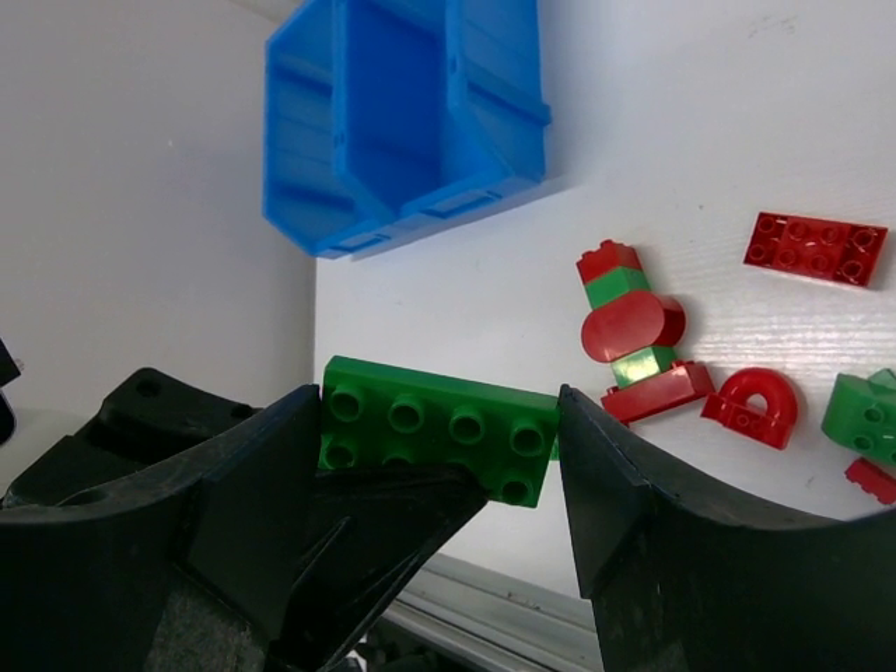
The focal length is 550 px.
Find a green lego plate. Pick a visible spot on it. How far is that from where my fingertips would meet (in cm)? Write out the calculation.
Where the fingertips would meet: pixel (438, 402), depth ≈ 14.9 cm
Green lego plate: pixel (434, 427), depth ≈ 14.1 cm
Ahead = object depth - fingertip depth = 14.1 - 14.9 = -0.8 cm
Right of the fingertips ≈ -0.1 cm
Down from the fingertips ≈ 0.5 cm
Straight-line distance = sqrt(ahead^2 + right^2 + down^2) = sqrt((-0.8)^2 + (-0.1)^2 + 0.5^2) = 0.9 cm
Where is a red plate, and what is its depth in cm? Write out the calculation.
Location: (816, 248)
Edges: (810, 277), (820, 219)
Size in the image = sqrt((820 - 810)^2 + (277 - 219)^2) = 59 px
Actual size ≈ 3.2 cm
Depth = focal length * actual size / size in the image = 550 * 3.2 / 59 = 29.8 cm
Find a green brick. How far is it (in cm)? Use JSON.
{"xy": [861, 413], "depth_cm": 27.1}
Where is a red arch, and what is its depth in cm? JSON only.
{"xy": [752, 406], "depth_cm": 32.5}
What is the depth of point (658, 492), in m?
0.079
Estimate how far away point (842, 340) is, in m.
0.300
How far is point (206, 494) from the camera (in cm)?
8.1
